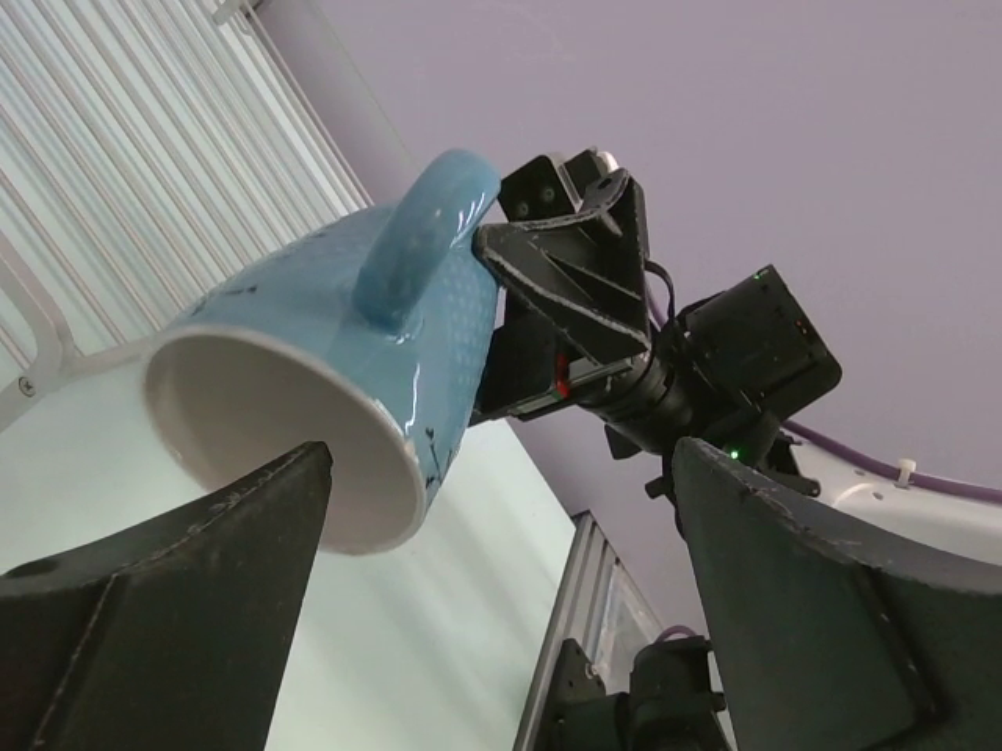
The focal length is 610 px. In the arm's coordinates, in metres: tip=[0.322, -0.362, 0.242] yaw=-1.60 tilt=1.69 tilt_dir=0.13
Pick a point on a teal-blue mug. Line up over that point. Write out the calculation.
Teal-blue mug: at (346, 343)
Where the gripper would land: (403, 504)
Error right in the image: about -0.042 m
Error up in the image: about 0.009 m
Image right, in the arm's axes = (cos(yaw), sin(yaw)) = (cos(-1.60), sin(-1.60)) = (-0.029, -1.000)
Image up, in the arm's axes = (-sin(yaw), cos(yaw)) = (1.000, -0.029)
Move = error right * image right + error up * image up = -0.042 * (-0.029, -1.000) + 0.009 * (1.000, -0.029) = (0.010, 0.042) m
Target = tip + move = (0.322, -0.362) + (0.010, 0.042) = (0.332, -0.320) m
Distance to move = sqrt(0.010^2 + 0.042^2) = 0.043 m
Already lined up (within 0.02 m)? 0.043 >= 0.02, so no
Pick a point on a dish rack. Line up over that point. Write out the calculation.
Dish rack: at (168, 155)
Where the gripper would land: (403, 504)
Error right in the image: about -0.113 m
Error up in the image: about 0.340 m
Image right, in the arm's axes = (cos(yaw), sin(yaw)) = (cos(-1.60), sin(-1.60)) = (-0.029, -1.000)
Image up, in the arm's axes = (-sin(yaw), cos(yaw)) = (1.000, -0.029)
Move = error right * image right + error up * image up = -0.113 * (-0.029, -1.000) + 0.340 * (1.000, -0.029) = (0.343, 0.103) m
Target = tip + move = (0.322, -0.362) + (0.343, 0.103) = (0.665, -0.259) m
Distance to move = sqrt(0.343^2 + 0.103^2) = 0.358 m
Already lined up (within 0.02 m)? 0.358 >= 0.02, so no
